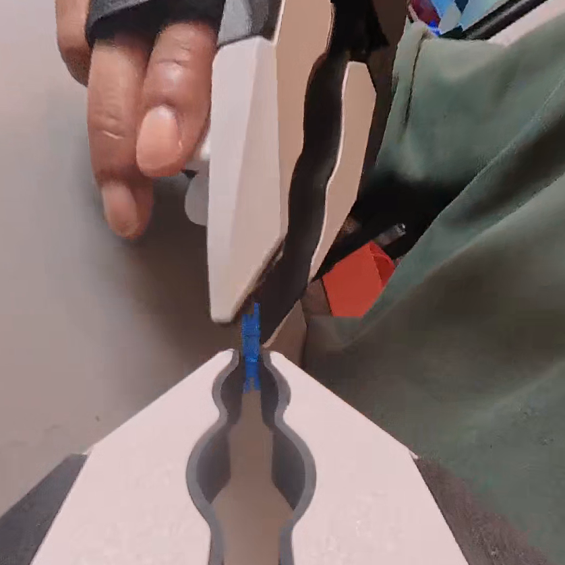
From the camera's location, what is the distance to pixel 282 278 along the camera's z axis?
0.515 ft

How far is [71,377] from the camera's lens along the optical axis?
0.565ft

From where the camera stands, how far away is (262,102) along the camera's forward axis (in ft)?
0.46

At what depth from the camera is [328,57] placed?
0.612ft

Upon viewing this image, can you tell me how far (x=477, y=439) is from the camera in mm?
229
